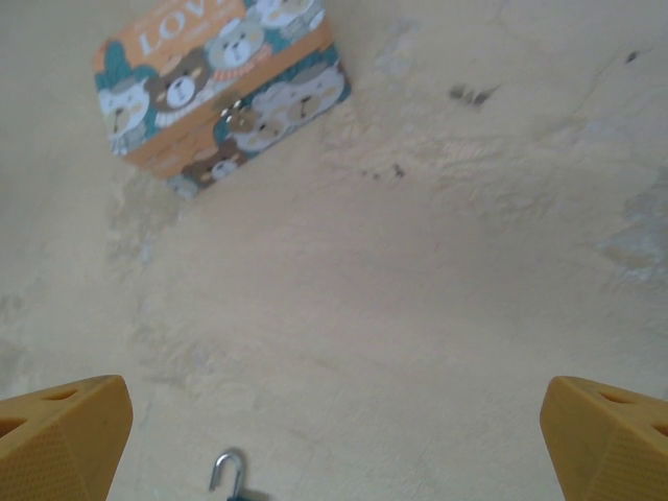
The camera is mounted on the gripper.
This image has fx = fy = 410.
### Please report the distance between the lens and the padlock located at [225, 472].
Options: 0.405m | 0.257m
0.257m

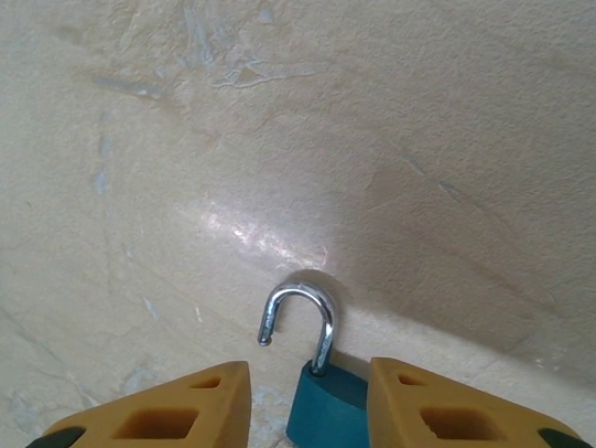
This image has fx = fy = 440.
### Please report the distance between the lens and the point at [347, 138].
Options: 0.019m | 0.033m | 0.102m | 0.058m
0.102m

